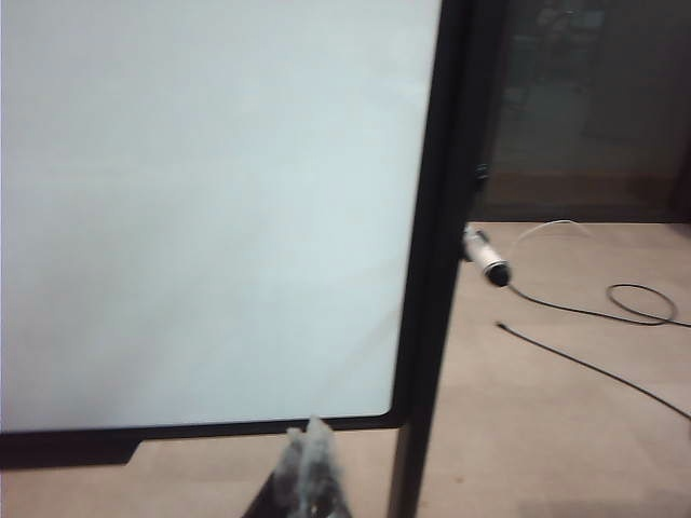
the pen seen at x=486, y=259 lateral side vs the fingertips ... right
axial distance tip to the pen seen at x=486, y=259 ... 8.3in
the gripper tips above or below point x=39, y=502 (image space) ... above
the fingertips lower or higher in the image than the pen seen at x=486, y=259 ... lower
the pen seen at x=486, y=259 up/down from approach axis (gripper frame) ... 3.4in down
